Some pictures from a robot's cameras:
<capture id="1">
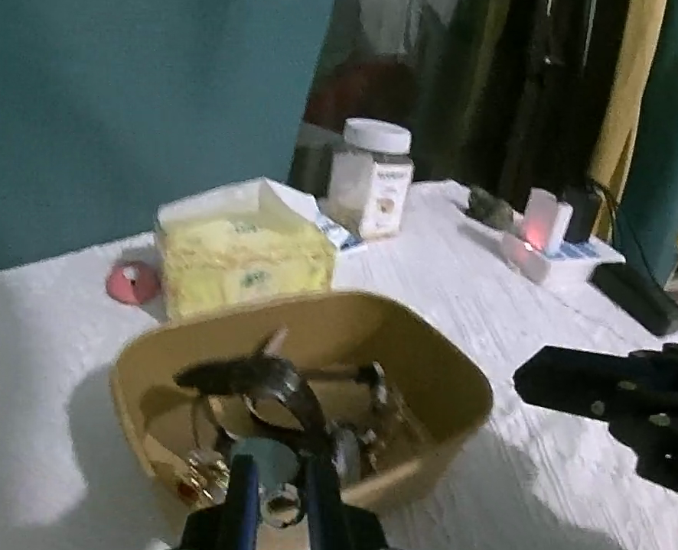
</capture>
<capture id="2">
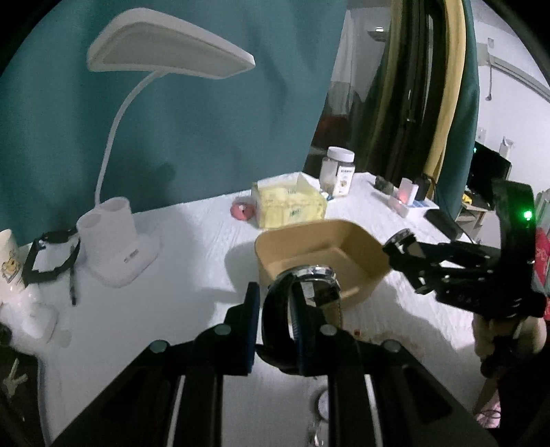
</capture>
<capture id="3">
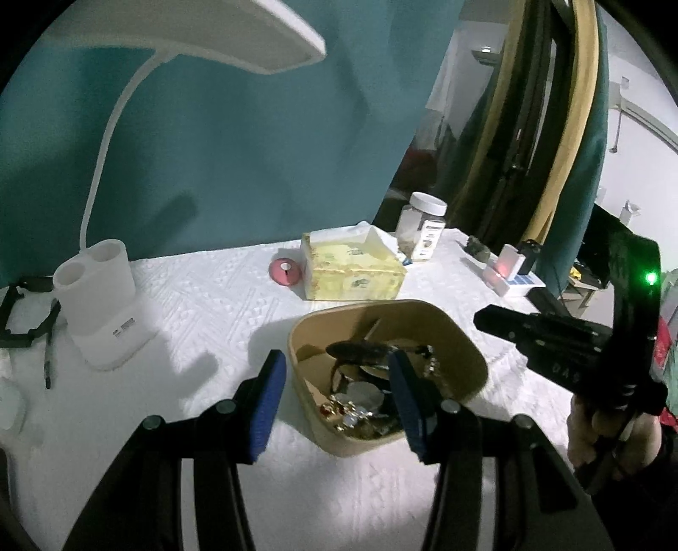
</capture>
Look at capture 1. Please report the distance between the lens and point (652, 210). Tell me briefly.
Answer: I'd say 933 mm.
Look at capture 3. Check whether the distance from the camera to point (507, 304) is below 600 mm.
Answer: yes
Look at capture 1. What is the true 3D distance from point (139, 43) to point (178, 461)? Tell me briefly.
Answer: Just about 287 mm.
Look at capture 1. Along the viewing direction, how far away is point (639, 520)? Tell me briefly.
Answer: Approximately 219 mm.
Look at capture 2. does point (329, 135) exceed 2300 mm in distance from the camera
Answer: no
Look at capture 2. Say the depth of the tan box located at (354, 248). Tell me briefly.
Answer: 300 mm or so.
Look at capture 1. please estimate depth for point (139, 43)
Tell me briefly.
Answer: About 294 mm.
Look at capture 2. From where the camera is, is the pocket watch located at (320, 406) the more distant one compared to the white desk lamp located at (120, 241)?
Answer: no
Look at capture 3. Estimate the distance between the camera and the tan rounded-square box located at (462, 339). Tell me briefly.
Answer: Maybe 232 mm.
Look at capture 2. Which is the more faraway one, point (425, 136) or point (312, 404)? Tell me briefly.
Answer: Point (425, 136) sits farther back.
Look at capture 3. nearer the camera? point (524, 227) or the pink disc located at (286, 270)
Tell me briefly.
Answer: The pink disc located at (286, 270), it seems.
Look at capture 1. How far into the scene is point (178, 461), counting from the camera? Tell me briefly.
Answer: Approximately 202 mm.
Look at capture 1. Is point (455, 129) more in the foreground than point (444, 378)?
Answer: no
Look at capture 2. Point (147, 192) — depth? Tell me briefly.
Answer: Point (147, 192) sits about 340 mm away.
